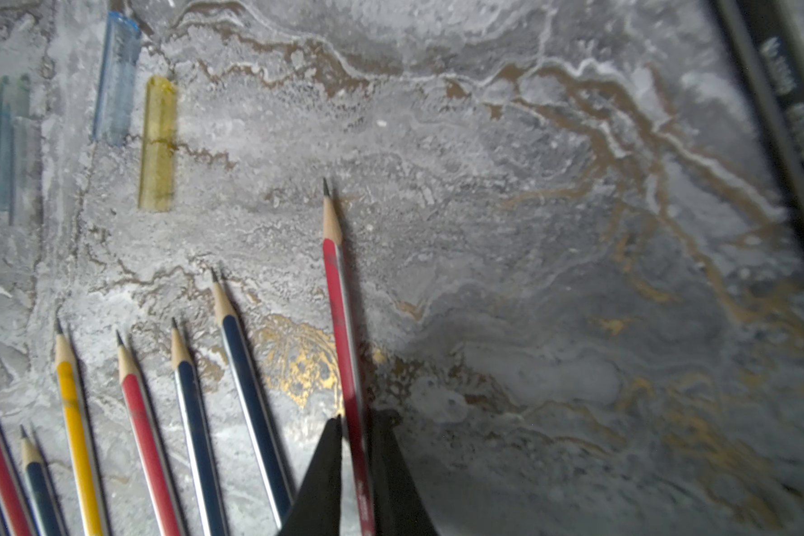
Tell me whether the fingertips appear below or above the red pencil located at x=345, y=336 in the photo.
Below.
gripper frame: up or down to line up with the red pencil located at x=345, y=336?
Up.
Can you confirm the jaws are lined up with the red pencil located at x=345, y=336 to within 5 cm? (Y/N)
Y.
